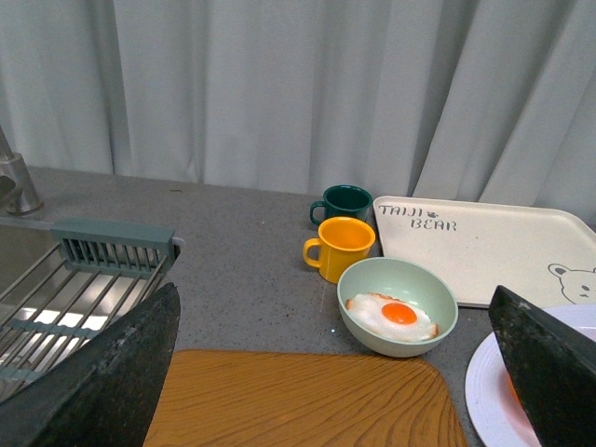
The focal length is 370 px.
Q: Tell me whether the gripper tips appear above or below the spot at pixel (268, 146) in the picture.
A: The gripper tips appear below the spot at pixel (268, 146) in the picture.
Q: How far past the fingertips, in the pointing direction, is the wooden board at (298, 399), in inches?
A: The fingertips would come level with the wooden board at (298, 399) after a forward move of 5.8 in.
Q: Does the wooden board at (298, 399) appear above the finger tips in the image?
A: No.
